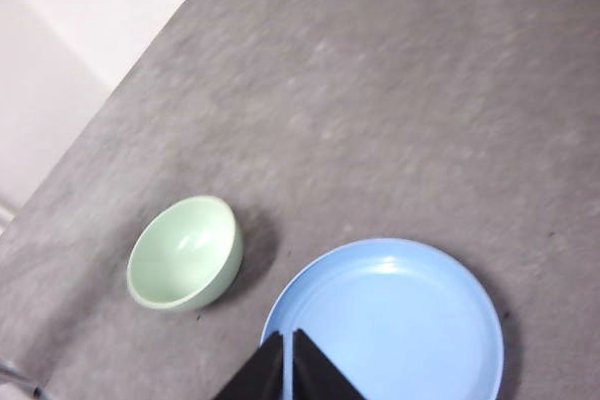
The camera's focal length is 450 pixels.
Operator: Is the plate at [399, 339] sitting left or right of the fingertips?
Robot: right
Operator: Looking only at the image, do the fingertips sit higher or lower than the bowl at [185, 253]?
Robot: lower
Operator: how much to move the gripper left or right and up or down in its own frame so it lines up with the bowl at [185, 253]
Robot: 4.8 in left, 5.8 in down
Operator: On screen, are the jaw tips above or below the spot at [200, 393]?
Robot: above
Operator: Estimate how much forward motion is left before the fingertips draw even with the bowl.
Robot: about 15.9 in
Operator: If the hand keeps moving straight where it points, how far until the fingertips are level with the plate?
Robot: about 8.7 in
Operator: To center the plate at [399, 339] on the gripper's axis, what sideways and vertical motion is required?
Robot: 3.7 in right, 5.8 in down
